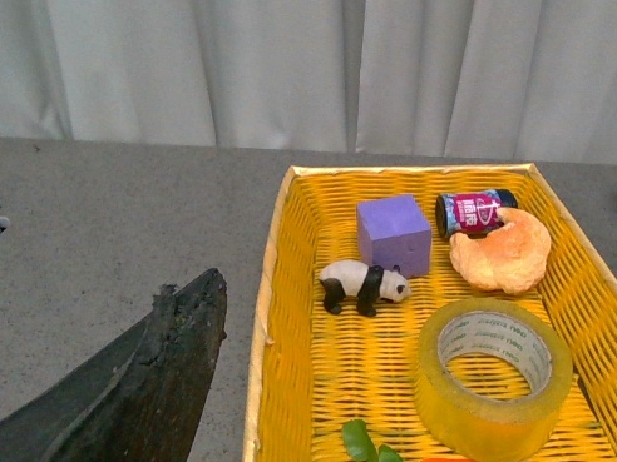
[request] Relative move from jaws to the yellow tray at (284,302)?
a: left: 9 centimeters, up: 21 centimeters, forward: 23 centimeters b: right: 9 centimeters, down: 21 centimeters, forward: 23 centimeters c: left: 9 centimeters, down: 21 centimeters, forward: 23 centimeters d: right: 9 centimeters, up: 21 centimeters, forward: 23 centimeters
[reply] c
